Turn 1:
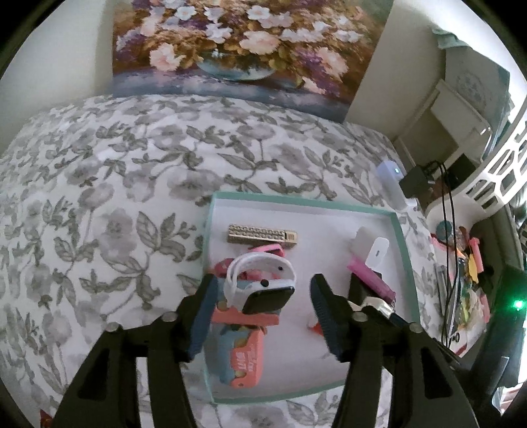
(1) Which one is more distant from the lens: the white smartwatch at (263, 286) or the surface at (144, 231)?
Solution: surface at (144, 231)
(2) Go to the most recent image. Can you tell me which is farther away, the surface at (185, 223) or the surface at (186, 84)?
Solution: surface at (186, 84)
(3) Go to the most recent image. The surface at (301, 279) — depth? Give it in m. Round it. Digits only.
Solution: 0.23
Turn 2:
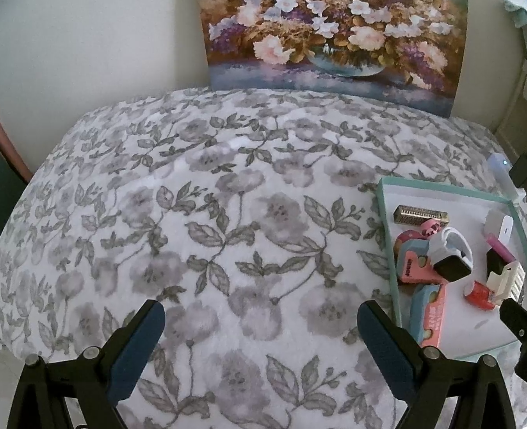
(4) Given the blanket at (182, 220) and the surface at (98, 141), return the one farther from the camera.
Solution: surface at (98, 141)
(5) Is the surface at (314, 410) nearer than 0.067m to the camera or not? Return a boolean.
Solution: false
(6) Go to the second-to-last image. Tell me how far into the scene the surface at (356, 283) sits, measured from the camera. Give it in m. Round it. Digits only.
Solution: 0.23
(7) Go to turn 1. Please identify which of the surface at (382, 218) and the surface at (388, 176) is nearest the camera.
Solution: surface at (382, 218)
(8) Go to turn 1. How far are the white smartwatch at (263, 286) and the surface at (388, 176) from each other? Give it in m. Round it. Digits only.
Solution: 0.37
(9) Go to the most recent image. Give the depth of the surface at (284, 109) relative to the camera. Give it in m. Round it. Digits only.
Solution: 0.44
